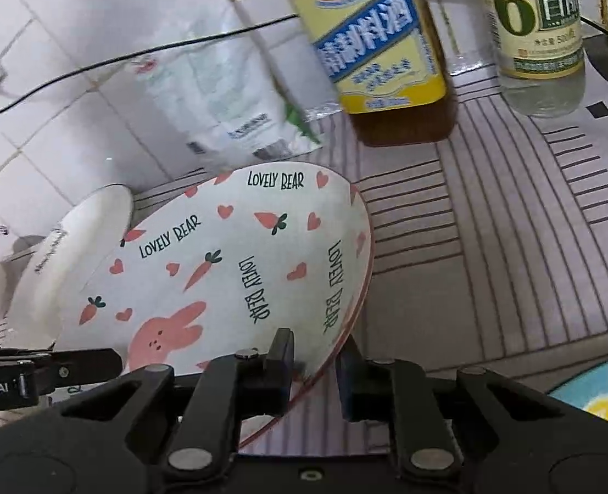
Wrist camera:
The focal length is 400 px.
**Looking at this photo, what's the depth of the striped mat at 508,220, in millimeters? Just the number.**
198

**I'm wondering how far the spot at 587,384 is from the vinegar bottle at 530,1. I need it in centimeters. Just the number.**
19.2

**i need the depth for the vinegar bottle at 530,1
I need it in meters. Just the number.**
0.166

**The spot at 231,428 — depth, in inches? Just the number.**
2.6

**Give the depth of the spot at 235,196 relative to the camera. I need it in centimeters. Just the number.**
23.2

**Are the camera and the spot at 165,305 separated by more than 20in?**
No

